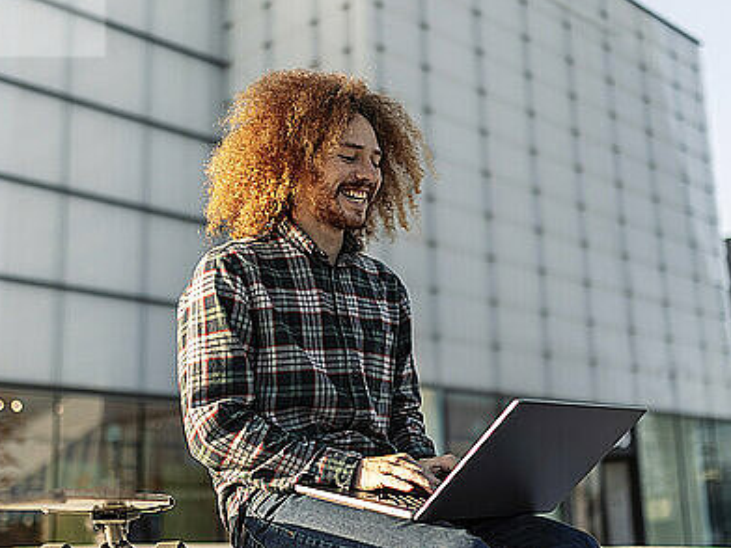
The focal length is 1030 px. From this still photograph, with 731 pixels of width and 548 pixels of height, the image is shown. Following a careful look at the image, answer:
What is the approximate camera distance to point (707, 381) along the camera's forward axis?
70.6ft

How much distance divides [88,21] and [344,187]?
14.3m

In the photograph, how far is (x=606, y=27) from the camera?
21275 mm

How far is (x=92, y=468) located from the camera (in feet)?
48.4

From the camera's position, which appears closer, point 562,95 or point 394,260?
point 394,260

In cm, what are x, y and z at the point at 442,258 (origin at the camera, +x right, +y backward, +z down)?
(123, -1621, -25)

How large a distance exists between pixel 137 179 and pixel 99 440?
4.11 m

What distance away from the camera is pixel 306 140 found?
3278 mm

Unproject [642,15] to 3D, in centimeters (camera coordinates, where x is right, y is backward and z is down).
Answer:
(605, -2237, -564)

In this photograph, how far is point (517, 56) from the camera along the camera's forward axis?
18.8m

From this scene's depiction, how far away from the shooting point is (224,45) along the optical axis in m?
17.8

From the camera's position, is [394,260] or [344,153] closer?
[344,153]

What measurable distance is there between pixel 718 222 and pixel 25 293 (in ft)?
49.8

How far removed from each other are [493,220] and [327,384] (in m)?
14.7

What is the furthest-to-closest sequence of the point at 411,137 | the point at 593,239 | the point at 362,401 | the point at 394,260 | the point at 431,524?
the point at 593,239 → the point at 394,260 → the point at 411,137 → the point at 362,401 → the point at 431,524

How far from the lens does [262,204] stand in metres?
3.33

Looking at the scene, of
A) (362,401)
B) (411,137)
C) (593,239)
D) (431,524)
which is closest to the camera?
(431,524)

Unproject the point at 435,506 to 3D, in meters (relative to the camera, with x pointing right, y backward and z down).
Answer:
(0.17, -2.45, 0.56)

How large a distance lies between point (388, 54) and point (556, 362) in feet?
20.2

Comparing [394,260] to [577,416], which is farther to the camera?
[394,260]

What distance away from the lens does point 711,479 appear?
837 inches

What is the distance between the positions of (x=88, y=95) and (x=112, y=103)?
400mm

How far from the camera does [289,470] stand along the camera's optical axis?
2.70 m
